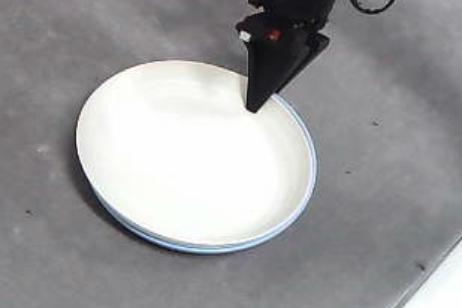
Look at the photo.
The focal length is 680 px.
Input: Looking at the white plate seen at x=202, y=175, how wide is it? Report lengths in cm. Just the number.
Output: 20.4
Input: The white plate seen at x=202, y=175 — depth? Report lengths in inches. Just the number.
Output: 23.2
